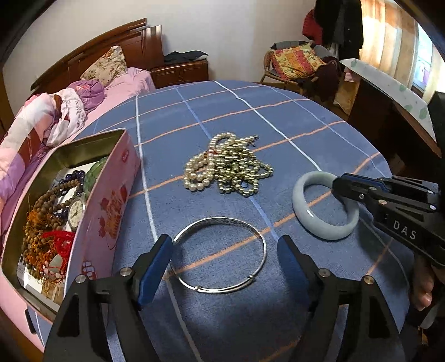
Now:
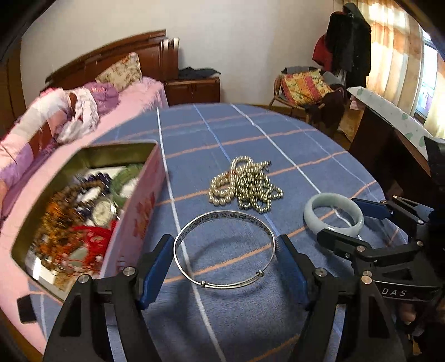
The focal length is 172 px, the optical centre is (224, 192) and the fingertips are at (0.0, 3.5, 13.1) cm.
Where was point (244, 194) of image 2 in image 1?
[226, 175]
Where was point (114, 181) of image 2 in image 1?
[87, 178]
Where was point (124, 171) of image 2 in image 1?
[97, 165]
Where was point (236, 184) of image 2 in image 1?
[216, 164]
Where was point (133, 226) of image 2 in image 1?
[99, 225]
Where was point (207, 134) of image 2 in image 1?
[187, 113]
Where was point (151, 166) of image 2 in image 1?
[117, 156]
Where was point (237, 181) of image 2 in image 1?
[217, 160]
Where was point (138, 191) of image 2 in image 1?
[102, 185]
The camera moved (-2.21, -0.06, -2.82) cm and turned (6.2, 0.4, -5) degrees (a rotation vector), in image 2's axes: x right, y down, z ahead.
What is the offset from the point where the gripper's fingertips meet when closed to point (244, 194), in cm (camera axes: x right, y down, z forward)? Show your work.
Same point in image 1: (226, 175)
Lens distortion: small
With the camera's turn undone = (226, 175) rotated by (-6.2, -0.4, 5) degrees = (225, 194)
Disparity in x = 225 - 244 = -19 px
Pixels from centre = 225 - 224 = 1 px
Depth = (focal length * move right - pixels from centre * move ahead) / disparity = (172 * (-2.21) - 1 * (-2.82)) / (-19) = (-380.12 - (-2.82)) / (-19) = -377.3 / (-19) = 19.9 cm
Right of the camera = (x - centre x) * depth / focal length = (244 - 224) * 19.9 / 172 = 2.3 cm
Down from the camera = (y - centre y) * depth / focal length = (194 - 192) * 19.9 / 172 = 0.2 cm
From the fingertips = (right, down, depth) - fingertips = (2.3, 0.2, 19.9) - (0.0, 3.5, 13.1) = (2.3, -3.3, 6.8) cm
Between the fingers? no
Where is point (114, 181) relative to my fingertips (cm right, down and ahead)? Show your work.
Same point in image 1: (87, 178)
Lens distortion: too large to triangulate
Depth by eye ~ 18.4 cm
Right of the camera ~ -13.8 cm
Down from the camera ~ -1.3 cm
From the fingertips = (right, down, depth) - fingertips = (-13.8, -1.3, 18.4) - (0.0, 3.5, 13.1) = (-13.8, -4.8, 5.3) cm
Between the fingers? no
